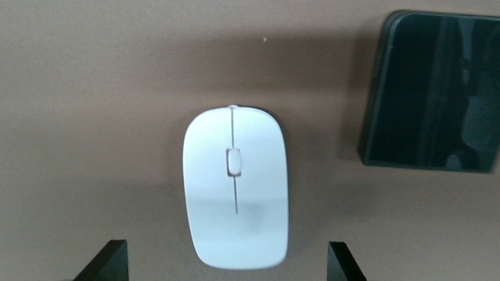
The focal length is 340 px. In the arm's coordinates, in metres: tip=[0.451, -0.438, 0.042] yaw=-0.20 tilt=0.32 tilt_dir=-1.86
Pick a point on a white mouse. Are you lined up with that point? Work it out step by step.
White mouse: pixel (235, 187)
Where the gripper would land: (233, 201)
Offset right in the picture ≈ 0.001 m
Offset up in the picture ≈ 0.009 m
Picture right, in the arm's axes = (cos(yaw), sin(yaw)) = (cos(-0.20), sin(-0.20)) = (0.980, -0.199)
Picture up, in the arm's axes = (-sin(yaw), cos(yaw)) = (0.199, 0.980)
Move = offset right · picture right + offset up · picture up = 0.001 · (0.980, -0.199) + 0.009 · (0.199, 0.980) = (0.003, 0.009) m
Goal = tip + move = (0.451, -0.438) + (0.003, 0.009) = (0.454, -0.429) m
Distance to move = √(0.003² + 0.009²) = 0.009 m
Lined up (within 0.02 m)? 0.009 < 0.02, so yes
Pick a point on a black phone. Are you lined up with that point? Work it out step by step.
Black phone: pixel (443, 91)
Where the gripper would land: (233, 201)
Offset right in the picture ≈ 0.109 m
Offset up in the picture ≈ 0.066 m
Picture right, in the arm's axes = (cos(yaw), sin(yaw)) = (cos(-0.20), sin(-0.20)) = (0.980, -0.199)
Picture up, in the arm's axes = (-sin(yaw), cos(yaw)) = (0.199, 0.980)
Move = offset right · picture right + offset up · picture up = 0.109 · (0.980, -0.199) + 0.066 · (0.199, 0.980) = (0.120, 0.043) m
Goal = tip + move = (0.451, -0.438) + (0.120, 0.043) = (0.571, -0.395) m
Distance to move = √(0.120² + 0.043²) = 0.127 m
Lined up (within 0.02 m)? 0.127 ≥ 0.02, so no
